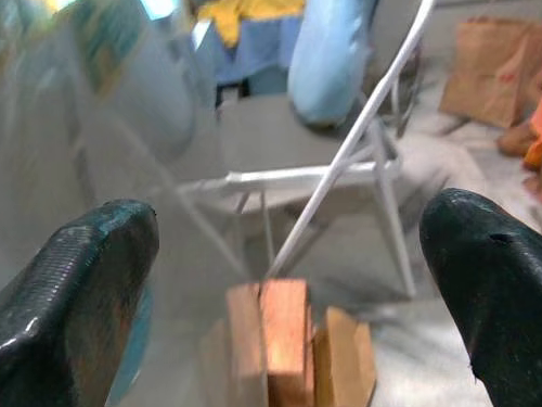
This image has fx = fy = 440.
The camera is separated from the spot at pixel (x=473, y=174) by 143.2 cm.
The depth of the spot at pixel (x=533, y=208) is 127.4 cm.
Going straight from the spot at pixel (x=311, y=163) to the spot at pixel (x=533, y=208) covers 79.4 cm.
